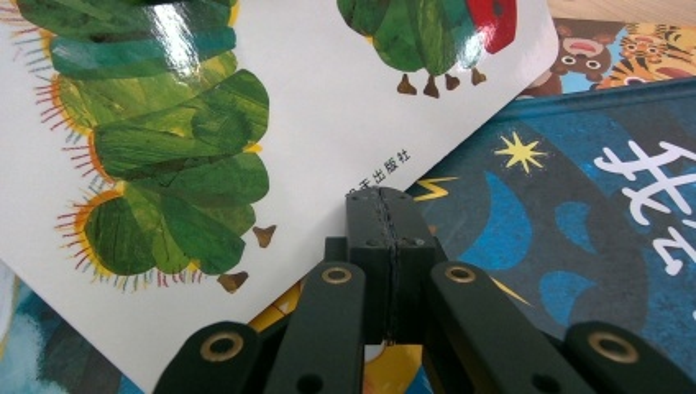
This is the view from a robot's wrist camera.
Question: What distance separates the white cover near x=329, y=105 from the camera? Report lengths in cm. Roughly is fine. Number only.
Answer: 11

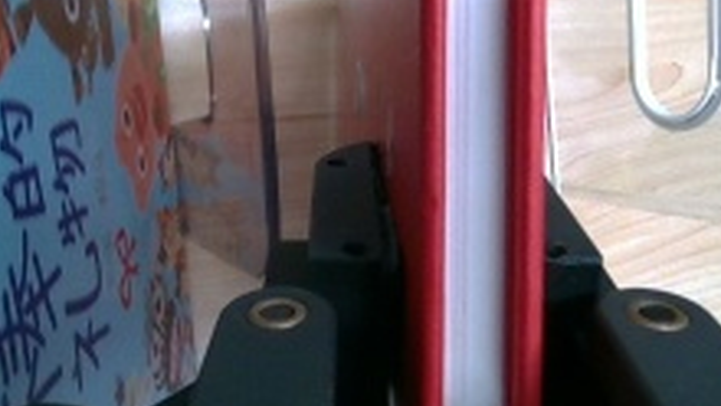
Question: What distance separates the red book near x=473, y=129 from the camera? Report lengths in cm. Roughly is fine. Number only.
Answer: 7

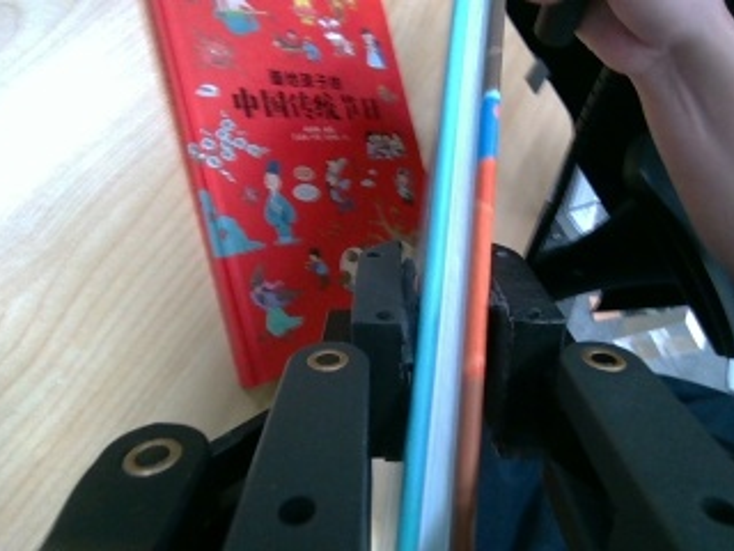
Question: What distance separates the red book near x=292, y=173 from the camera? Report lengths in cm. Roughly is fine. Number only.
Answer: 30

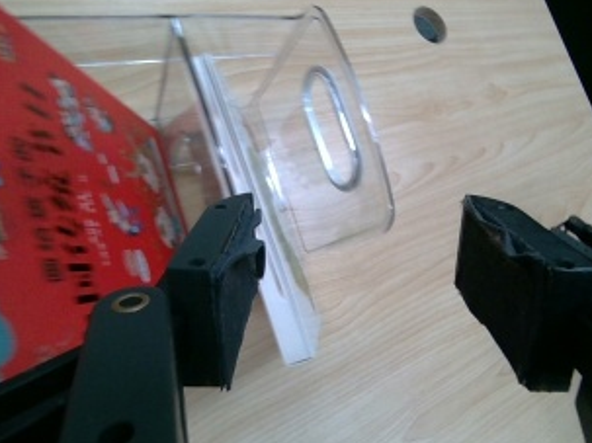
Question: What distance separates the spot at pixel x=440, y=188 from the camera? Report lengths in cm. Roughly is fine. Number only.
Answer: 44

